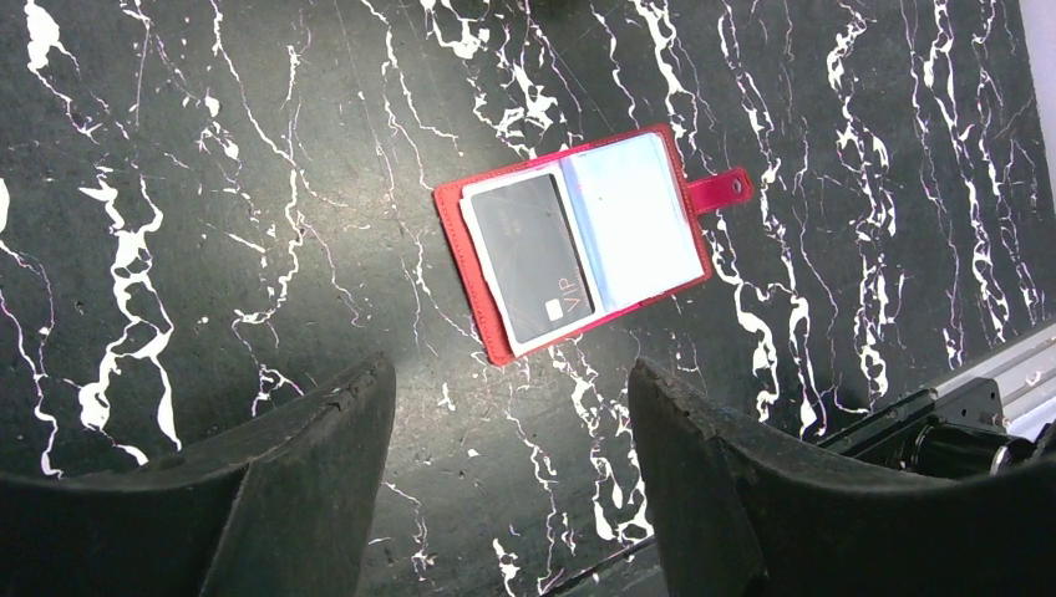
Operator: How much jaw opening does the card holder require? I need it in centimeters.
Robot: 10.1
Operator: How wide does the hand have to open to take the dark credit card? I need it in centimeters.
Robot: 4.9
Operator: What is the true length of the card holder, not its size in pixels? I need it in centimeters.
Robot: 18.0
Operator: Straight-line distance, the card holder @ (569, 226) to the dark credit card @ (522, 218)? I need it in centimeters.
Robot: 2.9
